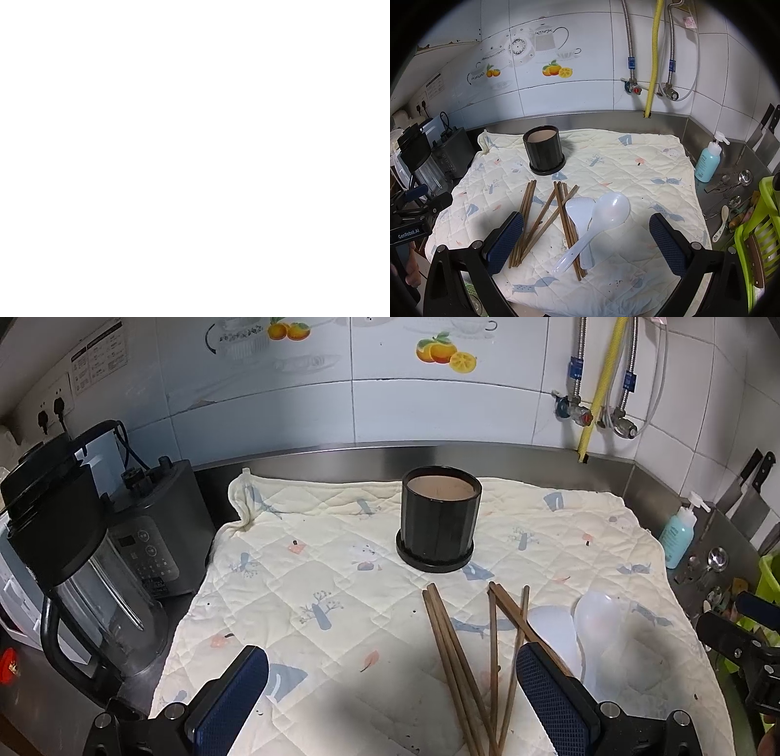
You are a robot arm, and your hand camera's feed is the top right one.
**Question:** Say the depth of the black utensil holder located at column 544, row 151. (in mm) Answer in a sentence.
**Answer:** The depth of the black utensil holder located at column 544, row 151 is 376 millimeters.

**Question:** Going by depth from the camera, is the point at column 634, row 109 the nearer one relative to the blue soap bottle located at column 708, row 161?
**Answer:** No.

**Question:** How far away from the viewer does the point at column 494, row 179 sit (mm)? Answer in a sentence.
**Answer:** The point at column 494, row 179 is at a depth of 420 millimeters.

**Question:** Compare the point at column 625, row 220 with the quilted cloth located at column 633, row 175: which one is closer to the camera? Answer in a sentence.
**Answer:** Between the point at column 625, row 220 and the quilted cloth located at column 633, row 175, the one that comes first in depth is the point at column 625, row 220.

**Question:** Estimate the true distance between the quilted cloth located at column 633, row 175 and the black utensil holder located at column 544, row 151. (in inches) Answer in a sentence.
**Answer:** The distance separating the quilted cloth located at column 633, row 175 and the black utensil holder located at column 544, row 151 is roughly 9.8 inches.

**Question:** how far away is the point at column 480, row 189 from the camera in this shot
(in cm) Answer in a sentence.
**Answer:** From where the picture was taken, the point at column 480, row 189 is about 38.6 centimeters away.

